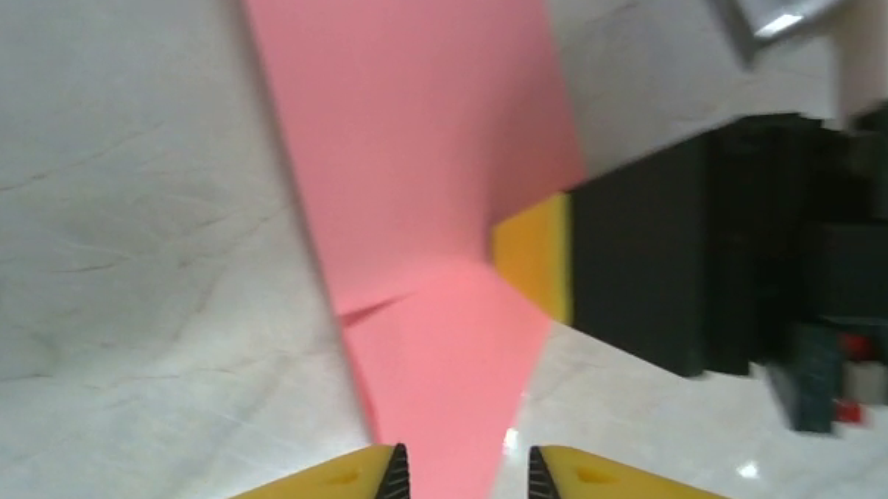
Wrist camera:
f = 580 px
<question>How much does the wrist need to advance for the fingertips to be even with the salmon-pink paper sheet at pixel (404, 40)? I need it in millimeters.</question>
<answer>About 112mm along the axis.</answer>
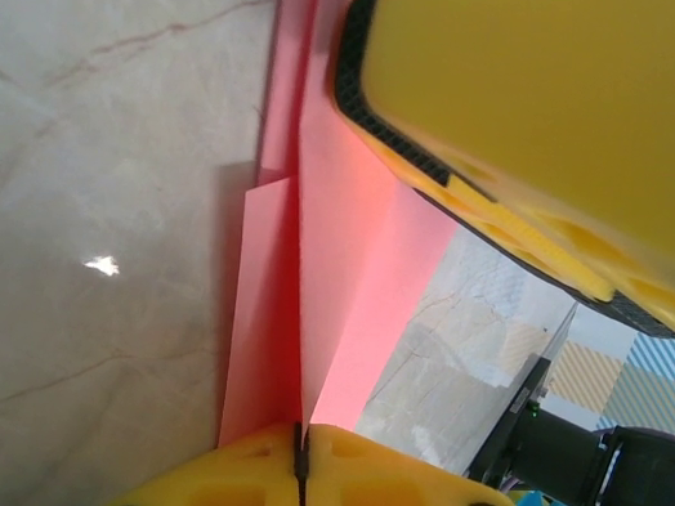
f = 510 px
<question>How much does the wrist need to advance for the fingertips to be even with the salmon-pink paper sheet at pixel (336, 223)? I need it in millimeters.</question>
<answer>About 11mm along the axis.</answer>
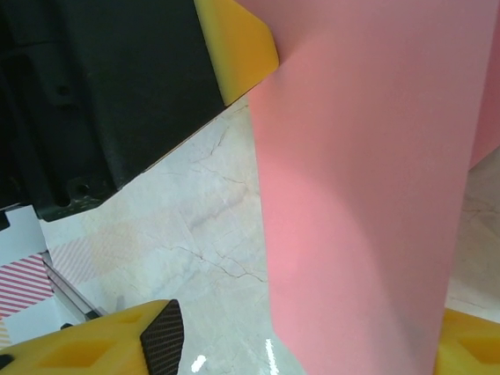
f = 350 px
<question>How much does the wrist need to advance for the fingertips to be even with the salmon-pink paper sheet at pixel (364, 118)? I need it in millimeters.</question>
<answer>About 39mm along the axis.</answer>
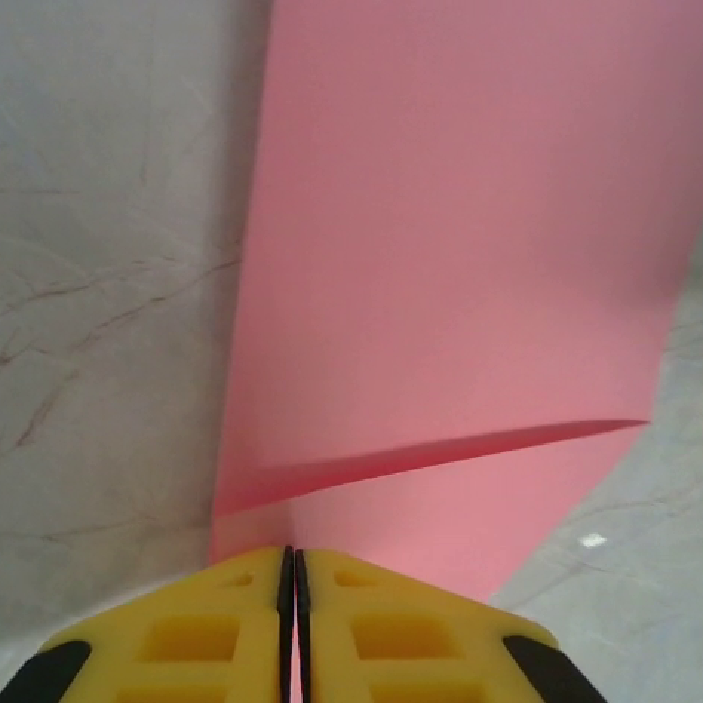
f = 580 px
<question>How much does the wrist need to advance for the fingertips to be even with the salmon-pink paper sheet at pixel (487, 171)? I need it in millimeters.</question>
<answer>About 35mm along the axis.</answer>
